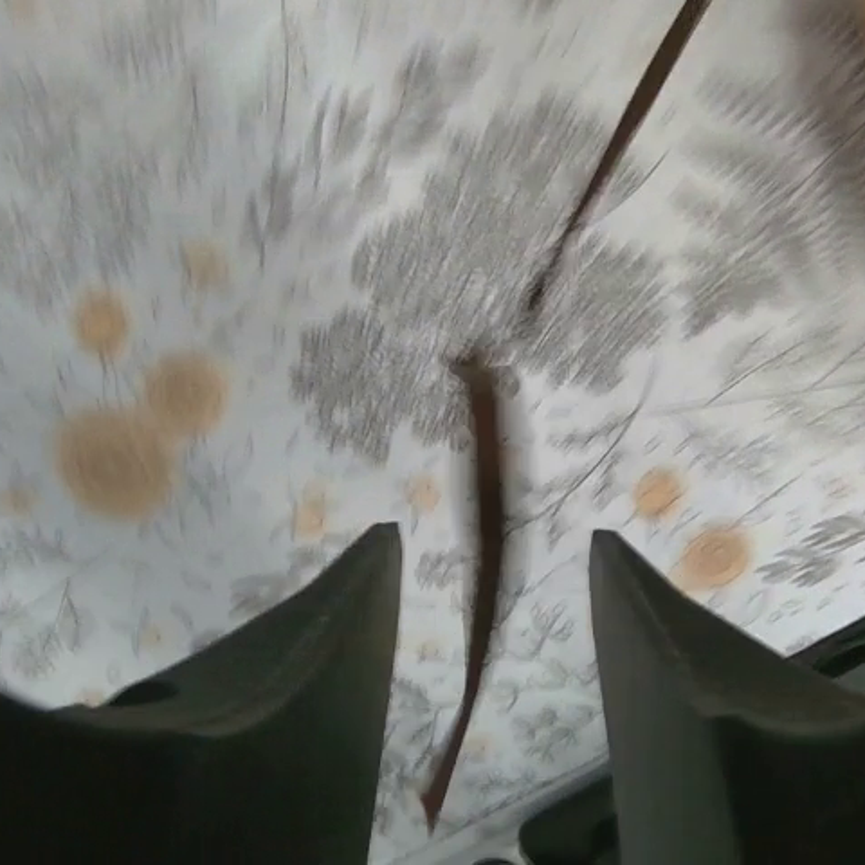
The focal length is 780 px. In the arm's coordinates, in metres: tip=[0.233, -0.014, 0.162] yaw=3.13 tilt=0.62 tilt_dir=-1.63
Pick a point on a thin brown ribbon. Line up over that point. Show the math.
Thin brown ribbon: at (471, 368)
Where the gripper would land: (491, 389)
Gap right in the image ~ -0.008 m
Gap up in the image ~ 0.008 m
Image right, in the arm's axes = (cos(yaw), sin(yaw)) = (cos(3.13), sin(3.13)) = (-1.000, 0.012)
Image up, in the arm's axes = (-sin(yaw), cos(yaw)) = (-0.012, -1.000)
Move = gap right * image right + gap up * image up = -0.008 * (-1.000, 0.012) + 0.008 * (-0.012, -1.000) = (0.008, -0.008) m
Target = tip + move = (0.233, -0.014) + (0.008, -0.008) = (0.241, -0.022) m
Length of the move = sqrt(0.008**2 + (-0.008)**2) = 0.011 m
Already lined up (within 0.02 m)? 0.011 < 0.02, so yes
